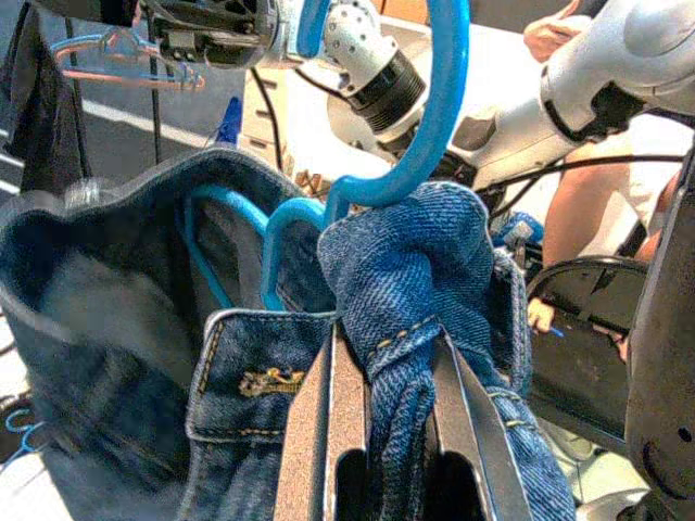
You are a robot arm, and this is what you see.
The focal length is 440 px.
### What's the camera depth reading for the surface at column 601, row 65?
262 millimetres

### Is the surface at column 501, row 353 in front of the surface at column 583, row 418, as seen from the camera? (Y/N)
Y

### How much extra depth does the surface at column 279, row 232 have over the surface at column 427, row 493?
82 millimetres

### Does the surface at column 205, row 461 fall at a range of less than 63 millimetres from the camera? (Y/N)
N

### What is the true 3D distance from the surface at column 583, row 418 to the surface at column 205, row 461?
947 millimetres

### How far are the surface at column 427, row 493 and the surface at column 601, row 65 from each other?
281 millimetres

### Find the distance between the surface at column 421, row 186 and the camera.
99 millimetres

